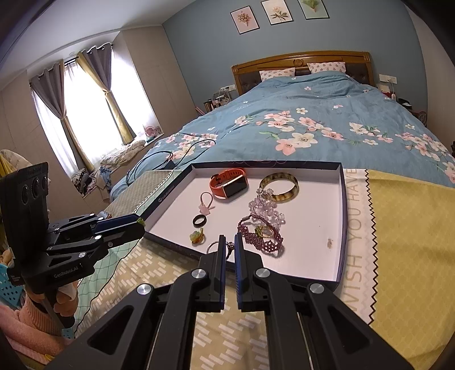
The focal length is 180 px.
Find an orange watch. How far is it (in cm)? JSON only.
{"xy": [236, 179], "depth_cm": 28.2}
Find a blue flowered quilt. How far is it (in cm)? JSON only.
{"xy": [321, 116], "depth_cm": 69.0}
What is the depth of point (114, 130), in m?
2.043
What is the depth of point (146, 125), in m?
2.390
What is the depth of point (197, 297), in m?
0.069
